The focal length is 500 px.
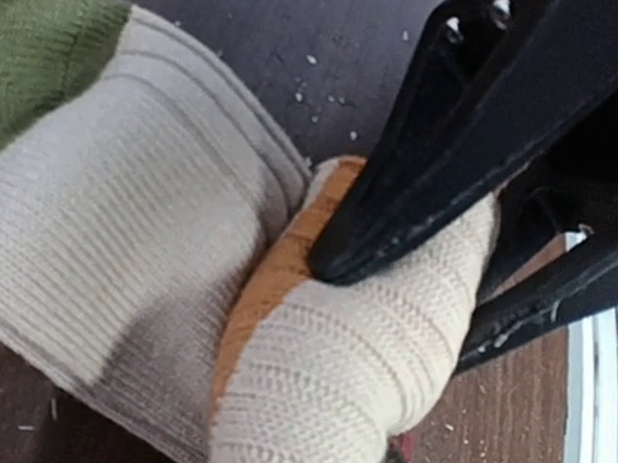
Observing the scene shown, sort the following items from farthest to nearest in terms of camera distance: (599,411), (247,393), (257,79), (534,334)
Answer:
1. (599,411)
2. (257,79)
3. (534,334)
4. (247,393)

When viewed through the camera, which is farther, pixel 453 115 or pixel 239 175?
pixel 239 175

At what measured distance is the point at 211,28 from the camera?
0.14m

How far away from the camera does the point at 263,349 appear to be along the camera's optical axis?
75mm

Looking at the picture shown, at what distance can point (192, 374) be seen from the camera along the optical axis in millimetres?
90

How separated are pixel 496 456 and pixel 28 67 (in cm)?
17.1

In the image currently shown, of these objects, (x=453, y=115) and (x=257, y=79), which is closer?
(x=453, y=115)

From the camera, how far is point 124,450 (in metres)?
0.09

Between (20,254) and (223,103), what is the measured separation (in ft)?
0.17

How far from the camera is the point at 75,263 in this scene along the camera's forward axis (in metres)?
0.08

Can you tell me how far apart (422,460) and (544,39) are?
11.2cm

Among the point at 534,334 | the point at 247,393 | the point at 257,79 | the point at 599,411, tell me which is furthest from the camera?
the point at 599,411

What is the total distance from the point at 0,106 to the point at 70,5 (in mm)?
28

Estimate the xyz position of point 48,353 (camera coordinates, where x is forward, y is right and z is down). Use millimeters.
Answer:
(76, -44, 21)

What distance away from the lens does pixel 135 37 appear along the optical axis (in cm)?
10.0

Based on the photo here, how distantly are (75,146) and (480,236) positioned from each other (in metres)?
0.08

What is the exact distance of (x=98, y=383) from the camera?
82 mm

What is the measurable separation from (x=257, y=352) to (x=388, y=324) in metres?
0.02

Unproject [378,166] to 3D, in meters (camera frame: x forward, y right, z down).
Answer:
(0.094, 0.013, -0.012)

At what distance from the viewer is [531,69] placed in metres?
0.07

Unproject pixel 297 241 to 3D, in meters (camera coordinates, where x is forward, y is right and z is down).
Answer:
(0.095, -0.002, 0.002)

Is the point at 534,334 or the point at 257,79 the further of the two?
the point at 257,79

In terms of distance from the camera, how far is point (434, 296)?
3.42 inches
